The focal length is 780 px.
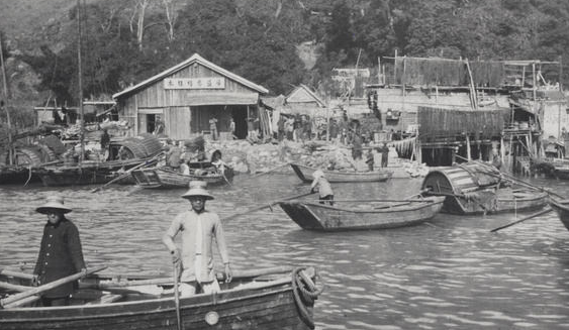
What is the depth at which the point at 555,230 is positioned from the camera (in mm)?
21447

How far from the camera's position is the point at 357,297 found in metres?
13.7

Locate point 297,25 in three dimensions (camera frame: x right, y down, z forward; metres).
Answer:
(1.10, -11.69, 65.74)

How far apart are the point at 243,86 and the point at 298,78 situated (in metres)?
12.5

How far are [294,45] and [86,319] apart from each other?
53.3 metres

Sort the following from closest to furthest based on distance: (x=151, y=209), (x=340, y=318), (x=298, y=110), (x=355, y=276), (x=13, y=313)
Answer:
(x=13, y=313), (x=340, y=318), (x=355, y=276), (x=151, y=209), (x=298, y=110)

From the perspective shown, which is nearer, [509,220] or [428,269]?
[428,269]

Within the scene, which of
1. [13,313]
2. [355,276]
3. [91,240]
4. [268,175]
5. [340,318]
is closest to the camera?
[13,313]

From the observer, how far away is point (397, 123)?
140 feet

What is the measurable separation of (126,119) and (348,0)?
27162 millimetres

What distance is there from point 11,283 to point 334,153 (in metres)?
27.5

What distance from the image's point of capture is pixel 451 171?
2333 centimetres

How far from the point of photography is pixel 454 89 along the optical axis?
141ft

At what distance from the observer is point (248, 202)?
90.4 feet

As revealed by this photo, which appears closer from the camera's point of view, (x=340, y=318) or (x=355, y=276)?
(x=340, y=318)

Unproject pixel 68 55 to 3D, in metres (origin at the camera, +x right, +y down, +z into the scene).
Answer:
(-13.97, -7.11, 50.65)

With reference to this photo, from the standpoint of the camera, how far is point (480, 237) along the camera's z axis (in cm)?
2017

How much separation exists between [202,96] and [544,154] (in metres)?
18.7

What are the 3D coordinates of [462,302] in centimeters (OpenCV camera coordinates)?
(303, 234, 1335)

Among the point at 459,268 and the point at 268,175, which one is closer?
the point at 459,268

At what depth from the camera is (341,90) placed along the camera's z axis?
2069 inches

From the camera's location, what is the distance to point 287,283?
920 centimetres

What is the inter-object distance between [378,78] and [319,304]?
32.4 m
